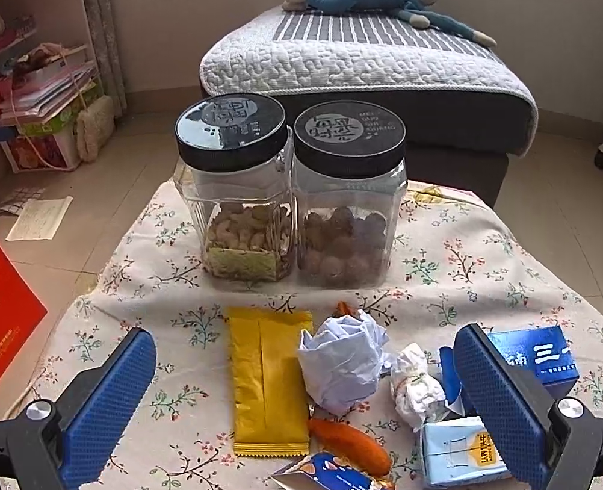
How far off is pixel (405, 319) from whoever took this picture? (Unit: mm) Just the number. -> 333
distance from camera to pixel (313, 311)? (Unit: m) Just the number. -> 0.337
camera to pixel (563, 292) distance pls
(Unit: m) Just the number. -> 0.349
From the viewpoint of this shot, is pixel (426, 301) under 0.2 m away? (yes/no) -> No.
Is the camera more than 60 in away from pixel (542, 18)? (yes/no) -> No.
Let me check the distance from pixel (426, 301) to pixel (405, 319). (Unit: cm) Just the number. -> 2.7
